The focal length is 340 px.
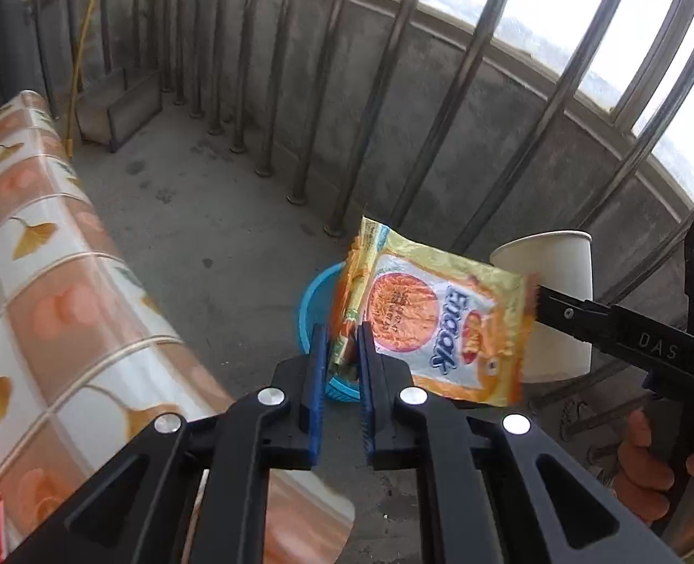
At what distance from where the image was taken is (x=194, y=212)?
835mm

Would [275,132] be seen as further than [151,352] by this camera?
Yes

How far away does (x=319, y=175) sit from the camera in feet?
3.229

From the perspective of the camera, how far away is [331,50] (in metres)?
0.574

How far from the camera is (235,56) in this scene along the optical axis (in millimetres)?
822

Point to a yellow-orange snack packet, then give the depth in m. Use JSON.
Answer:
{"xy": [429, 319], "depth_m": 0.146}

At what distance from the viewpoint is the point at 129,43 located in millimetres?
976

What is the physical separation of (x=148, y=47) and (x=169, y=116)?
0.473 m

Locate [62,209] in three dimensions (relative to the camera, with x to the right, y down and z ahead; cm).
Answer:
(-27.1, -6.1, 22.7)

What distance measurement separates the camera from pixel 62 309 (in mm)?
173

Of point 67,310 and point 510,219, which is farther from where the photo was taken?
point 510,219

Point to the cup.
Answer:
(561, 267)

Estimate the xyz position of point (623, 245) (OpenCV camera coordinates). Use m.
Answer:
(0.574, -0.060, 0.517)

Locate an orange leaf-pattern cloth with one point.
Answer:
(32, 243)

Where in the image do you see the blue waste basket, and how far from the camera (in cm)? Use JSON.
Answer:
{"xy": [314, 298], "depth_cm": 56.5}

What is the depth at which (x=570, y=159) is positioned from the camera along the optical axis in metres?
0.513

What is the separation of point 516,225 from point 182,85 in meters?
1.293

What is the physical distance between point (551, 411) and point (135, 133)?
1602mm

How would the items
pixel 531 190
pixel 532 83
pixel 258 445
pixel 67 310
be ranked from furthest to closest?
pixel 531 190
pixel 532 83
pixel 67 310
pixel 258 445

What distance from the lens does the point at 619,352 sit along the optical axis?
0.362 feet

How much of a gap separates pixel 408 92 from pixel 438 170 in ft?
0.635
